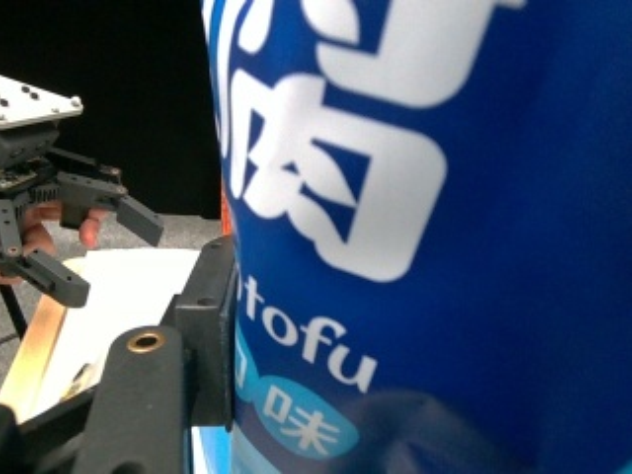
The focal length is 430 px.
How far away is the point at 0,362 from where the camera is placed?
37.68 inches

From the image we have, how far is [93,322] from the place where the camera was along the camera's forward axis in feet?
1.16

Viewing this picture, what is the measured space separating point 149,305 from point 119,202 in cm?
10.7

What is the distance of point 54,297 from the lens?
0.782 ft

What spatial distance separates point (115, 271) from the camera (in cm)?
39.5

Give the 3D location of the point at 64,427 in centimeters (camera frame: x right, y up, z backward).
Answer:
(-4.0, -3.0, -6.5)

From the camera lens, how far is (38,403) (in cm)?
29.8

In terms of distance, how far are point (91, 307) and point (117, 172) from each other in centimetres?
12.4

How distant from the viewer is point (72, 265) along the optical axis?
15.64 inches

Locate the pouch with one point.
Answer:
[482,226]

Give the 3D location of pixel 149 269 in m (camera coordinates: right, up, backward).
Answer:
(-0.160, -0.031, -0.401)

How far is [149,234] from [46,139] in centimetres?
9.3

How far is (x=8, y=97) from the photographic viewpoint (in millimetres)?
250

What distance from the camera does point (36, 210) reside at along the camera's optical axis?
0.30 metres

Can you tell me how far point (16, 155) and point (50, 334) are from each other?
164 millimetres
